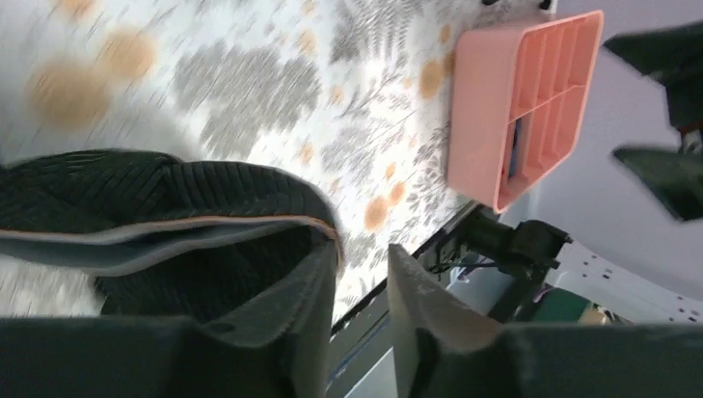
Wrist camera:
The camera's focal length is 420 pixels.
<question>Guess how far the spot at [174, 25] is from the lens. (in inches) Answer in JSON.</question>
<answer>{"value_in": 10.6}</answer>
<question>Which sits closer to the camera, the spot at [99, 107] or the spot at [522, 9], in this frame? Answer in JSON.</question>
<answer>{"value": "spot at [99, 107]"}</answer>
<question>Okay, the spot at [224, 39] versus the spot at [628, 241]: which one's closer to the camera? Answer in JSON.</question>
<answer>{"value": "spot at [224, 39]"}</answer>
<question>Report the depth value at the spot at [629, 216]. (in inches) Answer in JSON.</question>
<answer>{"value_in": 32.4}</answer>
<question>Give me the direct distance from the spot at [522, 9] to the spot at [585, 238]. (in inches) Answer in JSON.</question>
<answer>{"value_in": 22.1}</answer>
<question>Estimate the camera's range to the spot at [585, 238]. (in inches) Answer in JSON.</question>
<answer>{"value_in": 36.1}</answer>
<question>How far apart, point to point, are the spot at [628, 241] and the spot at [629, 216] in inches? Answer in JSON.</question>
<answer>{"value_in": 2.5}</answer>
